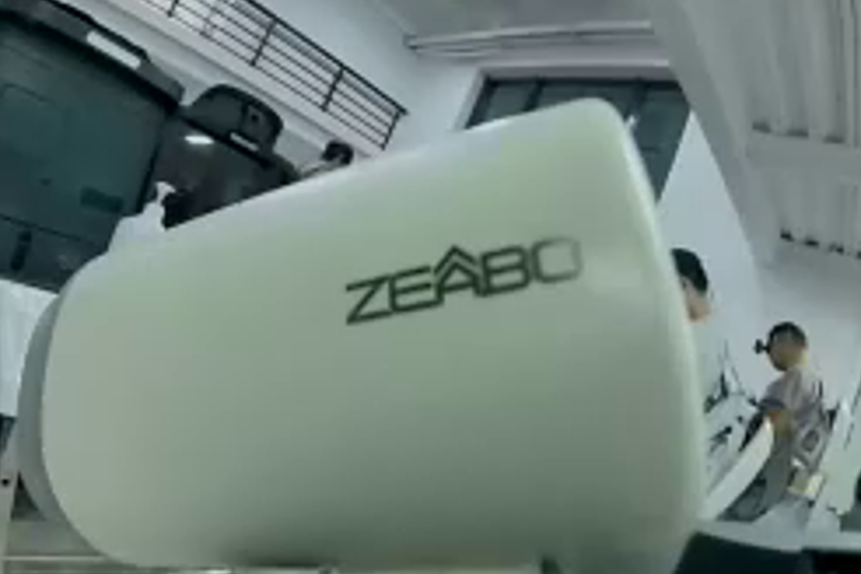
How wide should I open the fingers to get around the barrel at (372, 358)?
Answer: The width of the barrel at (372, 358) is 7.2 cm.
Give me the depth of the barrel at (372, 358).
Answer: The barrel at (372, 358) has a depth from the camera of 8.1 cm.
